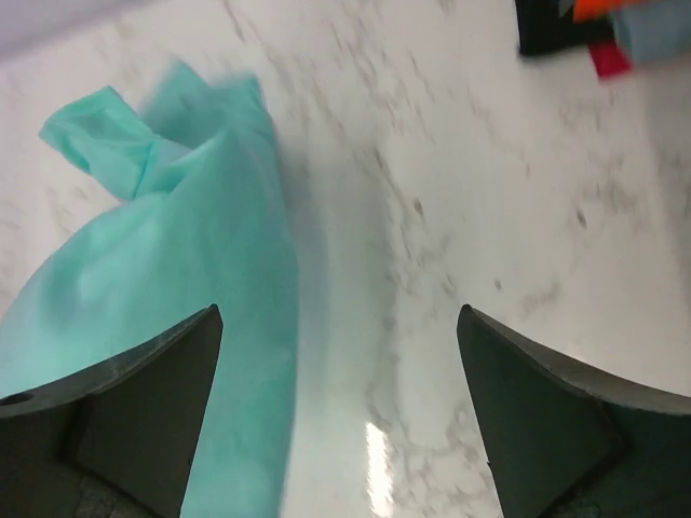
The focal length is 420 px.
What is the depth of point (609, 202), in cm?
31.8
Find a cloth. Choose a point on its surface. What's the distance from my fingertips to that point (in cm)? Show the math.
Where the fingertips would meet: at (338, 319), depth ≈ 14.9 cm
Cloth: at (547, 32), depth ≈ 32.5 cm
Ahead = object depth - fingertip depth = 32.5 - 14.9 = 17.6 cm
Right of the fingertips ≈ 16.1 cm
Down from the fingertips ≈ -19.8 cm
Straight-line distance = √(ahead² + right² + down²) = √(17.6² + 16.1² + (-19.8)²) = 31.0 cm
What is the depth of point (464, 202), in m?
0.360
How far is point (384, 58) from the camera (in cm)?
40.4
